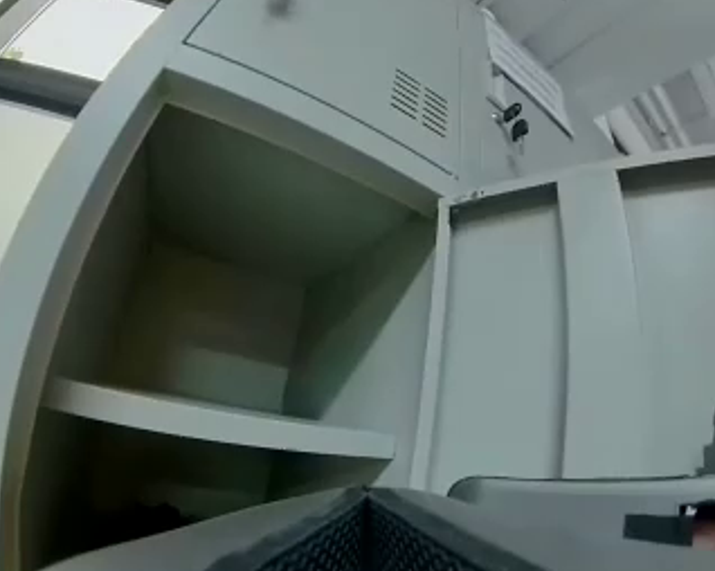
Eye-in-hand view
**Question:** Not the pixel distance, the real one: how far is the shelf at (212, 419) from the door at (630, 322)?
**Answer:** 0.271 m

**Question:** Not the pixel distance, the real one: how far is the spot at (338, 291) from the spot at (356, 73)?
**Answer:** 0.294 m

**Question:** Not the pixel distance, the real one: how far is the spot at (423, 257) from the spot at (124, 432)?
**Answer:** 0.515 m

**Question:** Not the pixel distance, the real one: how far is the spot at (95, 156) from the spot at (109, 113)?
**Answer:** 0.033 m

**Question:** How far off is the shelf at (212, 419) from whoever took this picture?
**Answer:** 0.207 m

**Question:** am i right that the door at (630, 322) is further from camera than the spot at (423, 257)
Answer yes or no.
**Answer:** no

